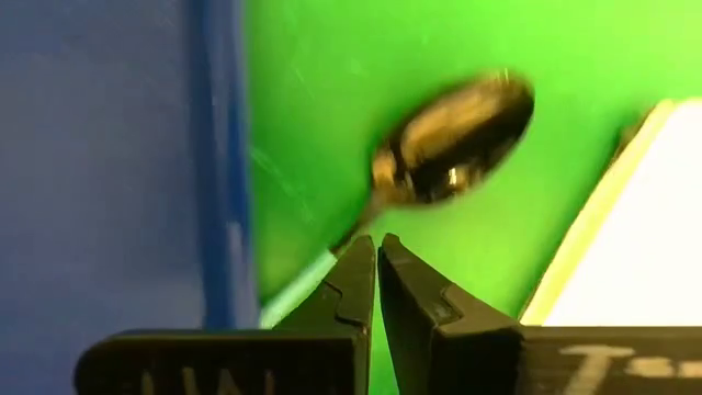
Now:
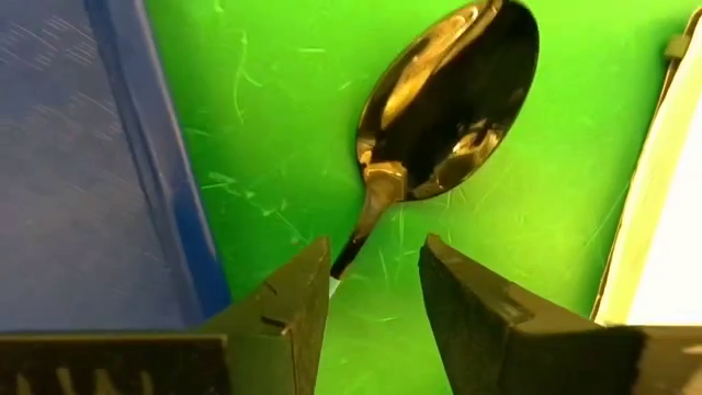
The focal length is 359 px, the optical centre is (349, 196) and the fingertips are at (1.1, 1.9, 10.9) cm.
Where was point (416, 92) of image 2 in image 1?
[432, 133]
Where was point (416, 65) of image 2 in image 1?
[438, 111]
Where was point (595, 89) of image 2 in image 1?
[563, 153]
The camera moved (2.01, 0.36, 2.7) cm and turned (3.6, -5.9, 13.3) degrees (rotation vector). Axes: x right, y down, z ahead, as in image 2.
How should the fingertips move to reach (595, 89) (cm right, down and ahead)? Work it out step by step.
Match in image 1: (563, 153)
Lens distortion: small
Corrected for the turn = (563, 153) rotated by (-3.6, 5.9, -13.3) degrees = (599, 118)
Shift in y = 118 - 89 = 29 px
Pixels from centre = 118 - 196 = -78 px
Depth = (focal length * move down - pixels from centre * move ahead) / shift = (359 * 0.36 - (-78) * 2.7) / 29 = (129.24 - (-210.6)) / 29 = 339.84 / 29 = 11.7 cm
Right of the camera = (x - centre x) * depth / focal length = (595 - 349) * 11.7 / 359 = 8.0 cm
Down from the camera = (y - centre y) * depth / focal length = (89 - 196) * 11.7 / 359 = -3.5 cm
From the fingertips = (right, down, depth) - fingertips = (8.0, -3.5, 11.7) - (1.1, 1.9, 10.9) = (6.9, -5.4, 0.8) cm
If I closed now, would that point be between the fingertips? no
